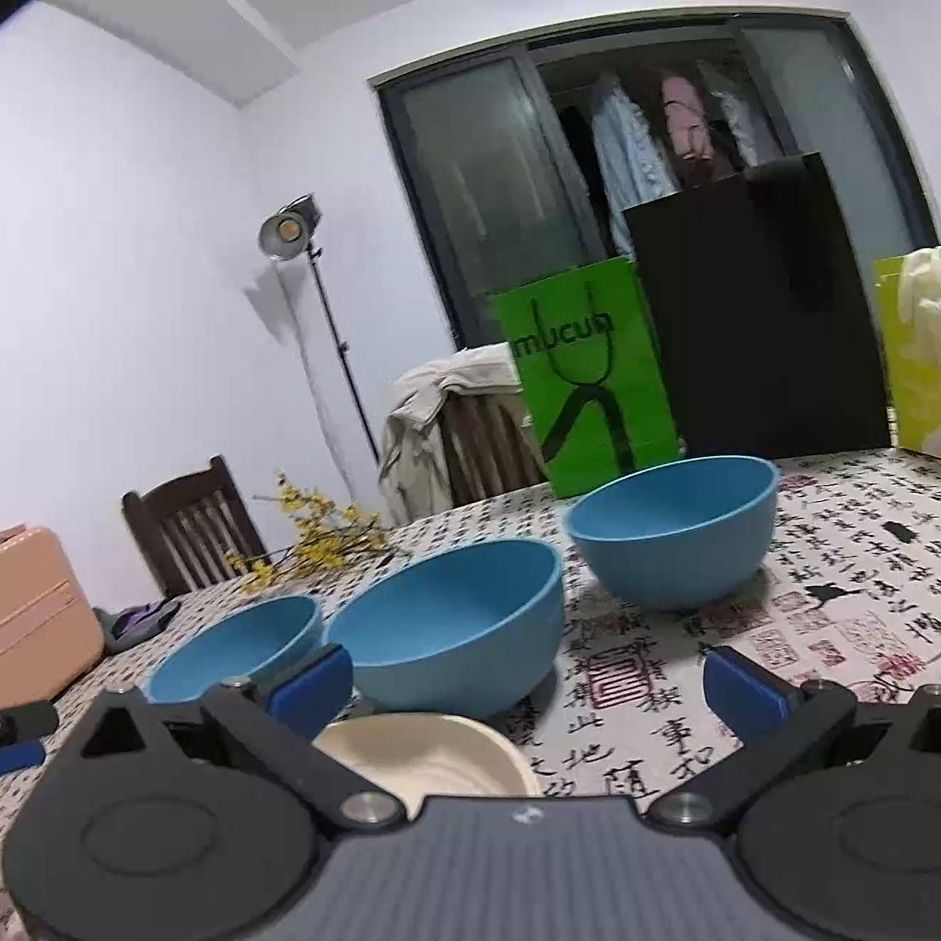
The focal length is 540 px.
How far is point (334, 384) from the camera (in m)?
1.888
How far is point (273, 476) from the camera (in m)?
1.602
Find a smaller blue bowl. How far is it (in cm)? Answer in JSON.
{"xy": [257, 641], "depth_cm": 40.0}
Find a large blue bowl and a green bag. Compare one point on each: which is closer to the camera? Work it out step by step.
Large blue bowl: pixel (671, 537), depth ≈ 28.8 cm
Green bag: pixel (578, 334), depth ≈ 61.7 cm
Comparison: 28.8 < 61.7
Closer to the camera: large blue bowl
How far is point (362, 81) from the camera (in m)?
1.649
